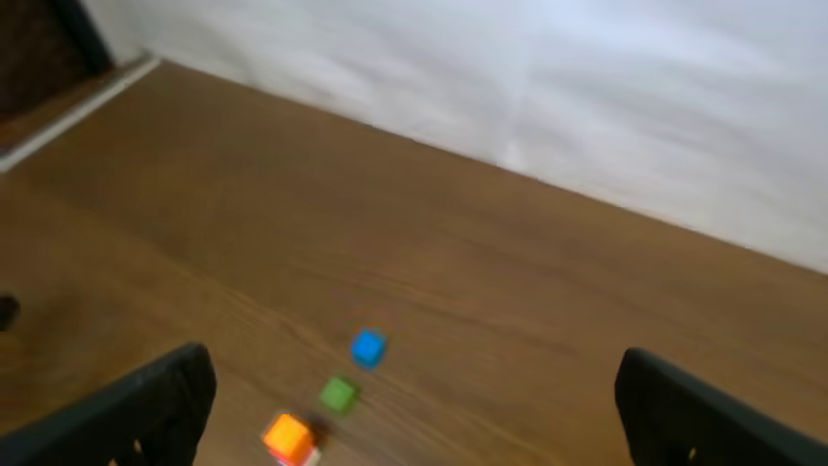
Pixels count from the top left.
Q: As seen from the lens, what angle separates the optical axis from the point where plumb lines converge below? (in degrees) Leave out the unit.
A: 40
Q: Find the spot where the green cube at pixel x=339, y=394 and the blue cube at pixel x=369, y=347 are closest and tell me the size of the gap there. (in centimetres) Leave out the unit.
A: 2
